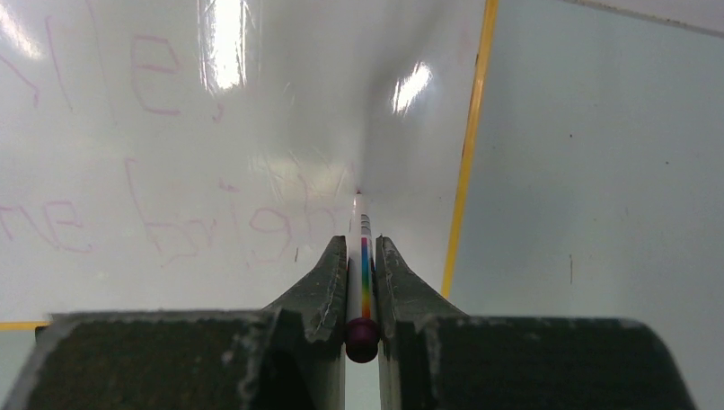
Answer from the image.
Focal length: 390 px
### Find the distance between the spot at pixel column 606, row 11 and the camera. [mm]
447 mm.

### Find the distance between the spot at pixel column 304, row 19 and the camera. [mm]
189 mm.

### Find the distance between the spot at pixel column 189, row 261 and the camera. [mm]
244 mm.

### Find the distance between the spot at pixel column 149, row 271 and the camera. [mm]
246 mm.

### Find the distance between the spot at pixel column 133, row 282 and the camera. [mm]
248 mm.

